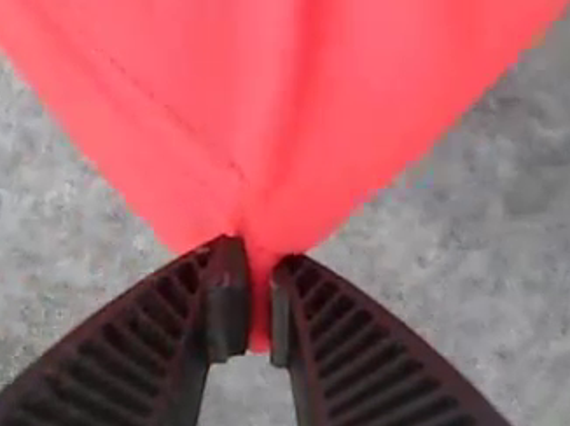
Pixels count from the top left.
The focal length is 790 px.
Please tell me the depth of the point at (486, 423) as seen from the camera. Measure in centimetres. ~9.2 centimetres
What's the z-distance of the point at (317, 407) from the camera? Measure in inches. ~3.9 inches
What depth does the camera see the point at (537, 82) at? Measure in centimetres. ~19.5 centimetres
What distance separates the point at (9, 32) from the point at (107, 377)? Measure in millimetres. ~102 millimetres
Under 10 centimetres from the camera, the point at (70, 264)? no
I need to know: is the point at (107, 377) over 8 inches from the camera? no
